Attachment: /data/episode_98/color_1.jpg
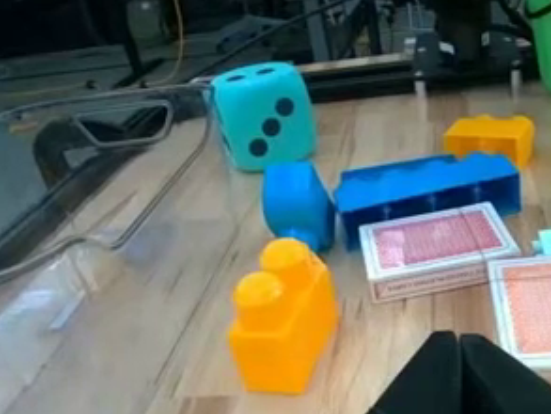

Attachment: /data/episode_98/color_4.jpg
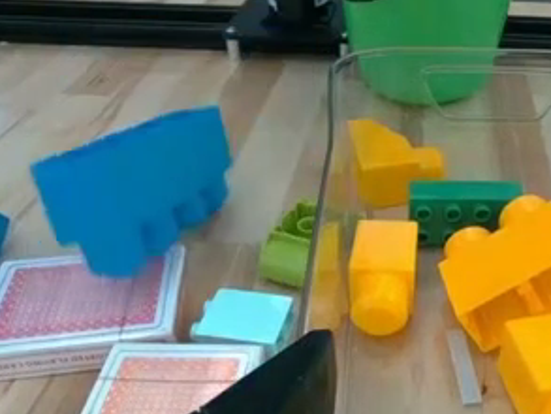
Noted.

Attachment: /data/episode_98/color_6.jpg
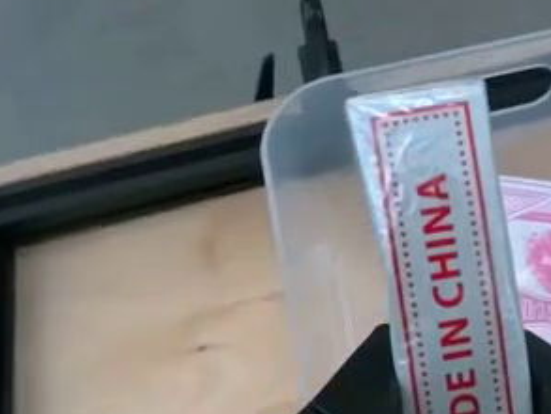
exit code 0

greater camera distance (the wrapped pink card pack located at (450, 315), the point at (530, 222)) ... point at (530, 222)
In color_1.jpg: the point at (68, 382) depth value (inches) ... 14.3
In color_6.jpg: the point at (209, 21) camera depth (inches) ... 63.2
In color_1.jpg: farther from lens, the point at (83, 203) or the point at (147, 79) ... point at (147, 79)
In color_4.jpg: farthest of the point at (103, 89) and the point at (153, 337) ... point at (103, 89)
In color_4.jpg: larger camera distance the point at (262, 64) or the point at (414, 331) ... point at (262, 64)
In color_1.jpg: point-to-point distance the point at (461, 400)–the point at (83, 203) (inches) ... 22.4
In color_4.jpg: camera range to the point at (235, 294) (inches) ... 12.2
